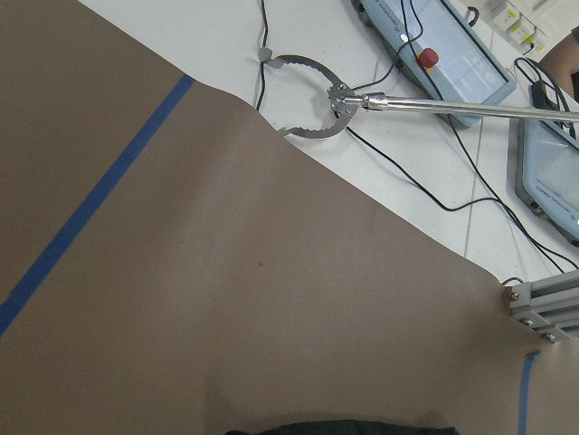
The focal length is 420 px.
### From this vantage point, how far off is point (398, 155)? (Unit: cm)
59.8

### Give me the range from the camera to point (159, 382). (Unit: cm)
25.2

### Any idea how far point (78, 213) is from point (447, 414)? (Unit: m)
0.315

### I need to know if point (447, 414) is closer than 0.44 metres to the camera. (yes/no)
yes

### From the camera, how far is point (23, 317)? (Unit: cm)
23.3

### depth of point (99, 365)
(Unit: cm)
24.1

